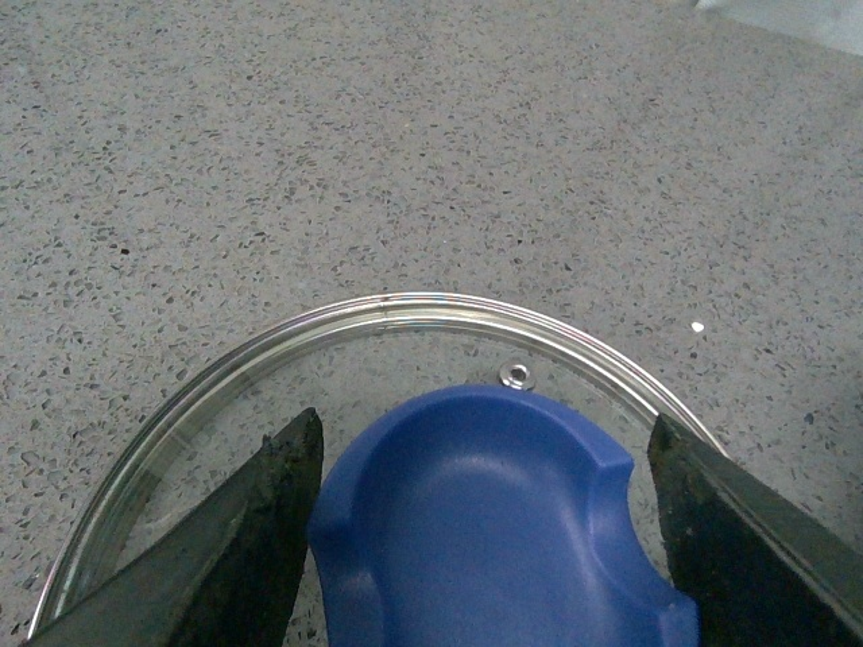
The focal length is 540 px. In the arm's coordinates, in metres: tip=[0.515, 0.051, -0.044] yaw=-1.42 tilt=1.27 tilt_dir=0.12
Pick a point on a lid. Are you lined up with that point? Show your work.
Lid: at (355, 357)
Where the gripper would land, going straight down: (485, 430)
Offset right in the image ≈ -0.028 m
Offset up in the image ≈ 0.042 m
Image right, in the arm's axes = (cos(yaw), sin(yaw)) = (cos(-1.42), sin(-1.42)) = (0.150, -0.989)
Image up, in the arm's axes = (-sin(yaw), cos(yaw)) = (0.989, 0.150)
Move = offset right × image right + offset up × image up = -0.028 × (0.150, -0.989) + 0.042 × (0.989, 0.150) = (0.037, 0.034) m
Goal = tip + move = (0.515, 0.051) + (0.037, 0.034) = (0.552, 0.085) m
Distance to move = √(0.037² + 0.034²) = 0.050 m
Lined up (within 0.02 m)? 0.050 ≥ 0.02, so no
